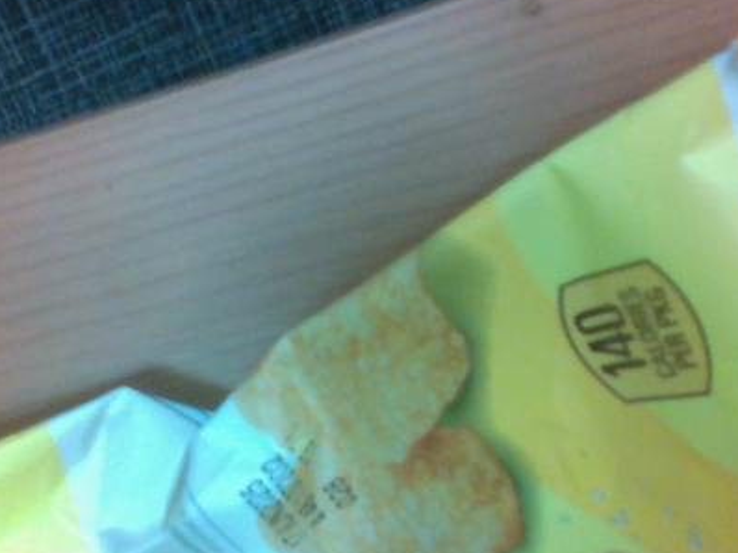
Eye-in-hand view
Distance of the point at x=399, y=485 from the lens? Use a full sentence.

The range from the camera to the point at x=399, y=485 is 137 mm.

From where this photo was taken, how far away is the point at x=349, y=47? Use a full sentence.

The point at x=349, y=47 lies at roughly 144 mm from the camera.

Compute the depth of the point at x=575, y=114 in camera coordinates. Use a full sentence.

The point at x=575, y=114 is at a depth of 141 mm.

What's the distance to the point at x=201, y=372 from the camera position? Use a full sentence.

The point at x=201, y=372 lies at roughly 153 mm from the camera.

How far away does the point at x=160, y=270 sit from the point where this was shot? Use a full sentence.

The depth of the point at x=160, y=270 is 152 mm.

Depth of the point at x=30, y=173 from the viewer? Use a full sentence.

From the lens, the point at x=30, y=173 is about 151 mm away.

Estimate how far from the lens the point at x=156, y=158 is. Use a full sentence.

The distance between the lens and the point at x=156, y=158 is 149 mm.

